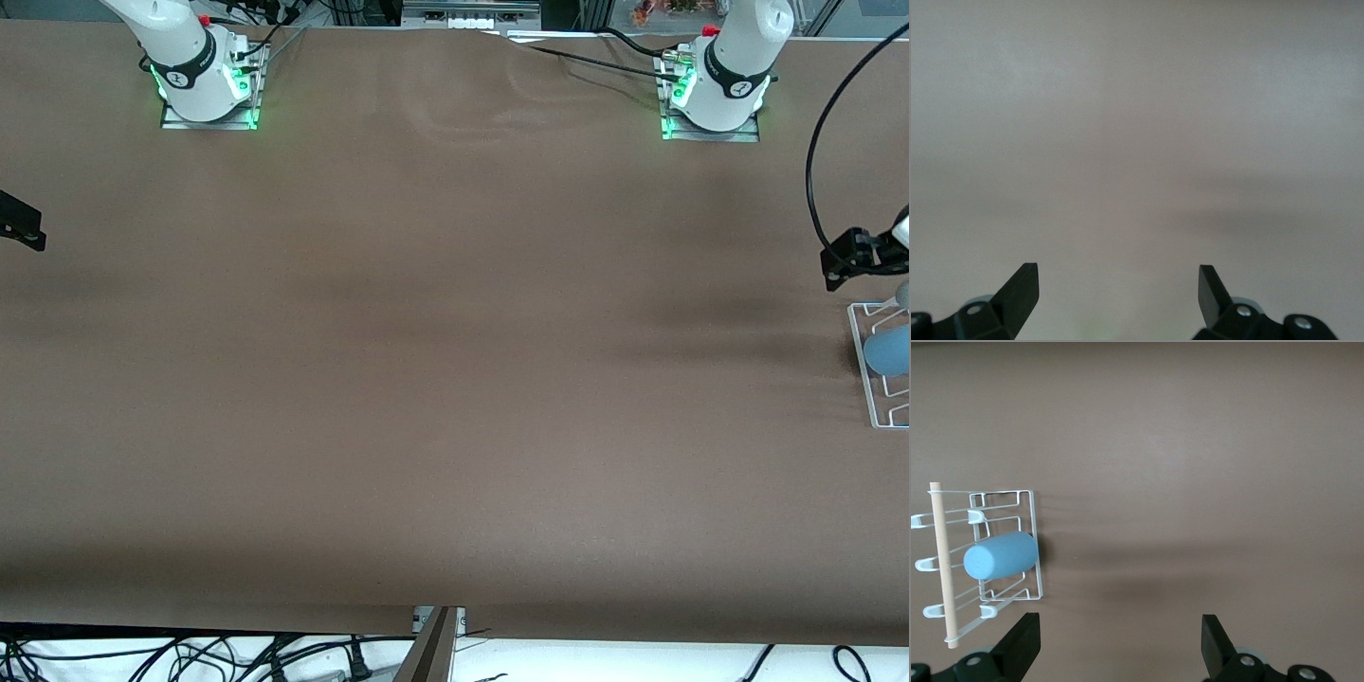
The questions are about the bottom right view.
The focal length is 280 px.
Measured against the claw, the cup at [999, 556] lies left.
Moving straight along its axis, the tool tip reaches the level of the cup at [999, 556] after 10.3 in.
